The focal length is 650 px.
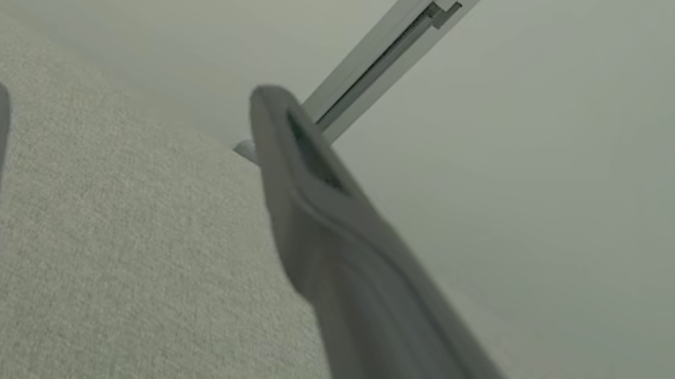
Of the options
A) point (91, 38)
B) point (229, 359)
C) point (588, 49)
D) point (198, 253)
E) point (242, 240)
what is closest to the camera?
point (229, 359)

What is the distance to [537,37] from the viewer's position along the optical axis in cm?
75.3

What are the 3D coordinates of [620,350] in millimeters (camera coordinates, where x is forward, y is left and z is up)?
(1029, -357, -202)

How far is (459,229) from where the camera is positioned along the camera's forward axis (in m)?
0.896

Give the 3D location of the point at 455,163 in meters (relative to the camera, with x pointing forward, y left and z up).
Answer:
(0.839, -0.135, 0.034)

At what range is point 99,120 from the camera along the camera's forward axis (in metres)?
0.369

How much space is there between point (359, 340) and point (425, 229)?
0.823m

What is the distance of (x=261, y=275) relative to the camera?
37.4 cm

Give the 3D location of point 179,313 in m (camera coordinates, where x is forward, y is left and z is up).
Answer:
(0.305, 0.071, -0.058)

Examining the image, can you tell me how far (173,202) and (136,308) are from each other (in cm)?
8.7

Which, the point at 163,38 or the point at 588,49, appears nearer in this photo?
the point at 163,38

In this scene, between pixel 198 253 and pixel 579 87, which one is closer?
pixel 198 253

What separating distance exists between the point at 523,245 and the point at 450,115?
0.691ft

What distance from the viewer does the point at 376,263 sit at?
80 mm

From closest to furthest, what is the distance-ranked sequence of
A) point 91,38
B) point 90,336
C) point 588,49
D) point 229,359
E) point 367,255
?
point 367,255, point 90,336, point 229,359, point 91,38, point 588,49

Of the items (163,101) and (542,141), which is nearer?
(163,101)

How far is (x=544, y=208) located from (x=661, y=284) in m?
0.194

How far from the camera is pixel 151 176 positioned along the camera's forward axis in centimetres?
36.5

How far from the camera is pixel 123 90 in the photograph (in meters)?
0.413

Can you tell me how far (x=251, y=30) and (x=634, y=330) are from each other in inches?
25.56

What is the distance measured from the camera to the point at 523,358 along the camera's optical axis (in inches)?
21.53

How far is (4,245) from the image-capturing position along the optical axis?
0.255 m

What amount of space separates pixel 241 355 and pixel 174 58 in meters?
0.470
